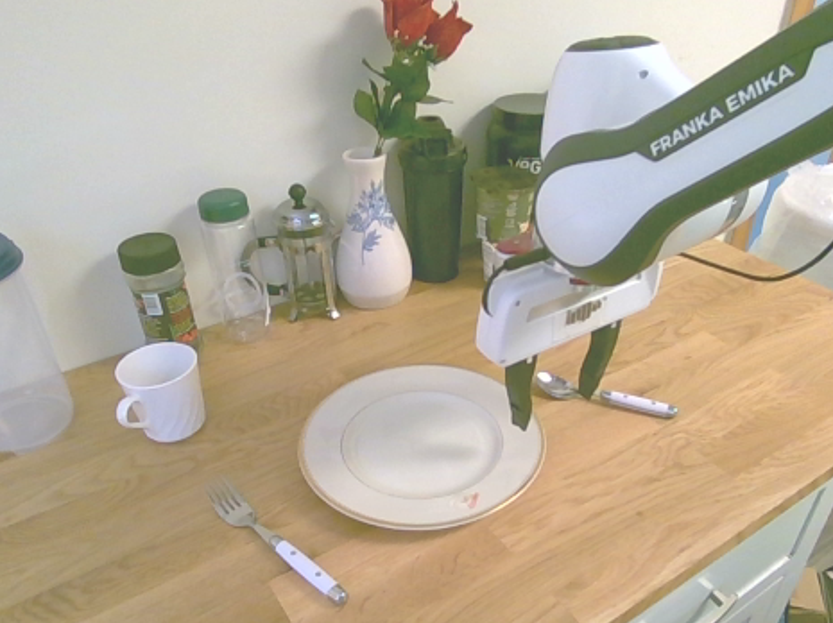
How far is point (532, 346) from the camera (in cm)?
62.0
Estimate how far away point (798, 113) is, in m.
0.339
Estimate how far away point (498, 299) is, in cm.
58.1
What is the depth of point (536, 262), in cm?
58.6
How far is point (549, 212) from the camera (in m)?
0.451
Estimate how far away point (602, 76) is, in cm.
49.5
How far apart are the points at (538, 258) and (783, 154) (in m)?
0.251
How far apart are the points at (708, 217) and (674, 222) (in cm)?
6.6
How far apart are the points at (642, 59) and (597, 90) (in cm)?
3.5
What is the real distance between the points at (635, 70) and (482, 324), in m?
0.224
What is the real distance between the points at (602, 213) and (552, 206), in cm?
3.7
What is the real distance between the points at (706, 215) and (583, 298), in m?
0.184
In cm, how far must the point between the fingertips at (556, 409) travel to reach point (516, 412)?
5.3
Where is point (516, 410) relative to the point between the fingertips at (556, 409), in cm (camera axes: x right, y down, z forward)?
-4.4, 0.1, -3.1
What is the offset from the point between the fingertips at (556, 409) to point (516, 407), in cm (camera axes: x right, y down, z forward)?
-4.4, -0.3, -3.5
